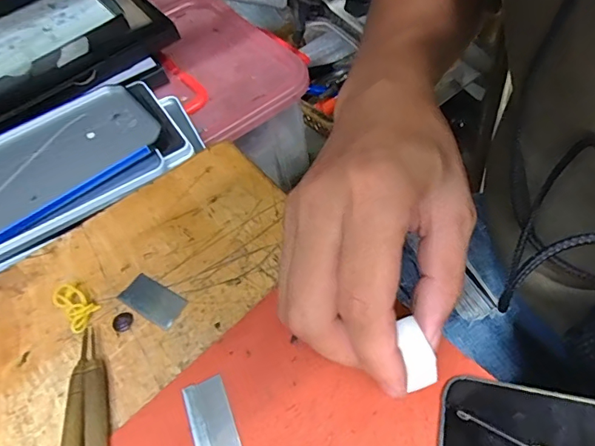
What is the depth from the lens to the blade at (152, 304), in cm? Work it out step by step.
Edge pixels: (129, 284), (178, 316)
Physical size parallel to the image plane ≈ 3.3 cm
Size in the image = √((178 - 129)² + (316 - 284)²) = 59 px
Focal length ≈ 470 px
Distance from the camera = focal length · physical size / size in the image = 470 · 3.3 / 59 = 26.3 cm
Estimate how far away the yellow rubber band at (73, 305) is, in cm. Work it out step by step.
Edge pixels: (54, 292), (89, 324)
Physical size parallel to the image plane ≈ 2.6 cm
Size in the image = √((89 - 54)² + (324 - 292)²) = 47 px
Distance from the camera = focal length · physical size / size in the image = 470 · 2.6 / 47 = 26.0 cm
